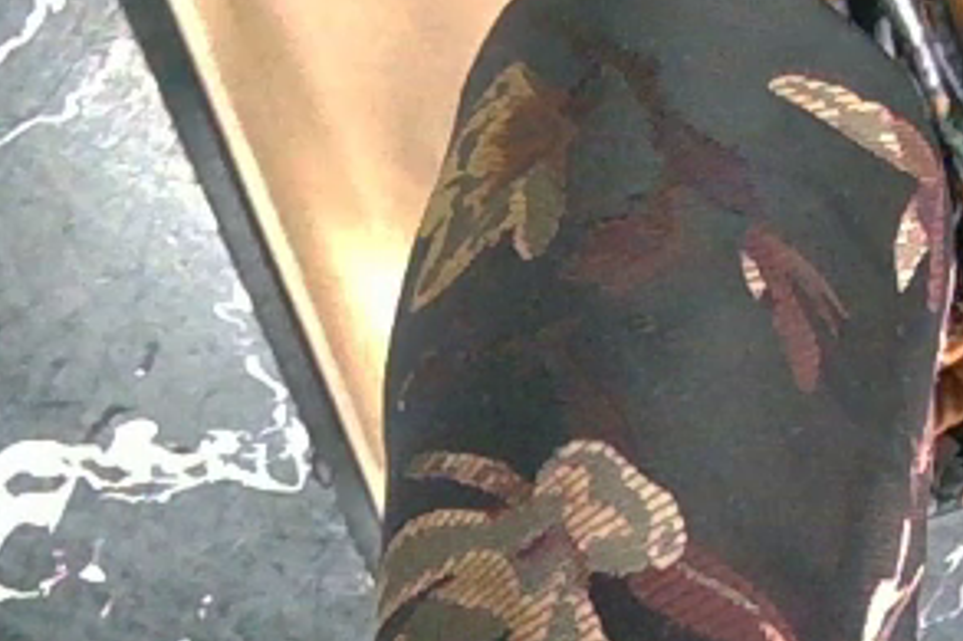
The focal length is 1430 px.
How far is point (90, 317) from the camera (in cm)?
24.2
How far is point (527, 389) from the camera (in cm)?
11.6
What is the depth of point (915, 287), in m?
0.134
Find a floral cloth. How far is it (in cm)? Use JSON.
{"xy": [675, 300], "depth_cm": 11.8}
